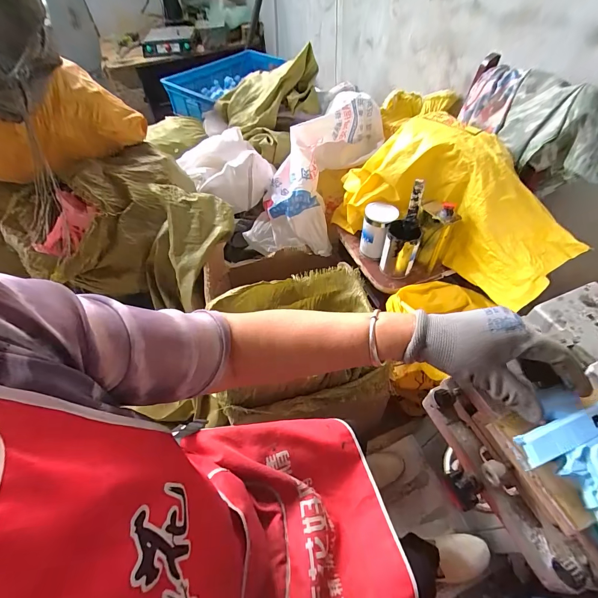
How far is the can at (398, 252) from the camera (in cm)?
98.8
